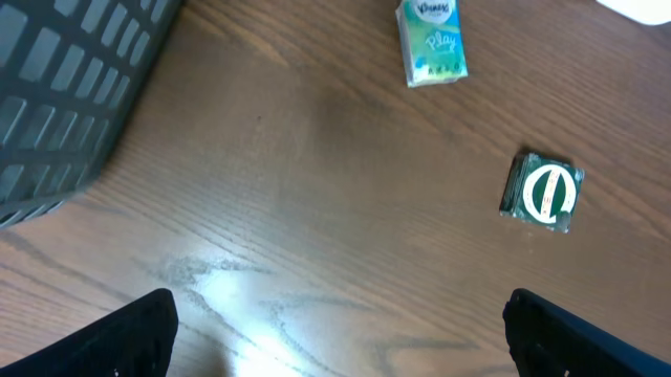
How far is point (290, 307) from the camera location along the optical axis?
325 mm

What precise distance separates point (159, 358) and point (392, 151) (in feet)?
0.91

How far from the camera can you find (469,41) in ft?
1.10

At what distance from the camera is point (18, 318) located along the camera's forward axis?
29.5 cm

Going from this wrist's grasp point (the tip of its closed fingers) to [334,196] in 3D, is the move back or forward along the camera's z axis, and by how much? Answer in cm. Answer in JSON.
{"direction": "forward", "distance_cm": 23.1}

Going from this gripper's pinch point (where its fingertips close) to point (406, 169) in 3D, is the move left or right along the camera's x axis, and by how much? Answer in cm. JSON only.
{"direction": "right", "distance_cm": 6.8}

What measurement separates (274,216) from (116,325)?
0.814 feet

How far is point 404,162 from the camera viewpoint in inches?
13.13

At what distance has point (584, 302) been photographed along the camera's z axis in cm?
36.5

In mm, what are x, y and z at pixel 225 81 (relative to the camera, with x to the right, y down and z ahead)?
(-102, -99, 309)

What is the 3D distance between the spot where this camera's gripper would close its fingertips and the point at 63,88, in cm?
19.9

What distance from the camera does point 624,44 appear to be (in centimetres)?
35.8

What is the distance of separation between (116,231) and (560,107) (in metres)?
0.45

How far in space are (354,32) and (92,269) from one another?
32.3cm

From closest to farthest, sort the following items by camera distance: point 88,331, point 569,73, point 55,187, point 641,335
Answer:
point 88,331 < point 55,187 < point 569,73 < point 641,335

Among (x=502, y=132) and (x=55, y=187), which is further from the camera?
(x=502, y=132)

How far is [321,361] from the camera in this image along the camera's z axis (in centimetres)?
33.1

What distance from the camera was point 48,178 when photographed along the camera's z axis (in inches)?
8.57

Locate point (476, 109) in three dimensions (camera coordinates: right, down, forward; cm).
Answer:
(13.9, -8.1, 34.0)

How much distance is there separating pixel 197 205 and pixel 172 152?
0.174ft

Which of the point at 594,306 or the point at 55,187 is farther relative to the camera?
the point at 594,306

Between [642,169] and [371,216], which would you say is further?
[642,169]

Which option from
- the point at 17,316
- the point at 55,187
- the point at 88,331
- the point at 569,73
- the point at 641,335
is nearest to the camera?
the point at 88,331

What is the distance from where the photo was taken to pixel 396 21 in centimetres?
32.6

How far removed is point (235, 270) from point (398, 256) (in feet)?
0.52

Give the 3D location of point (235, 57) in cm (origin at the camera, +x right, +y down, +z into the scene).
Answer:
(-9.3, -12.1, 30.9)

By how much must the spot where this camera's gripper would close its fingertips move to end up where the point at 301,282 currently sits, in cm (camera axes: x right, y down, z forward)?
(-3.4, 5.5, 23.0)
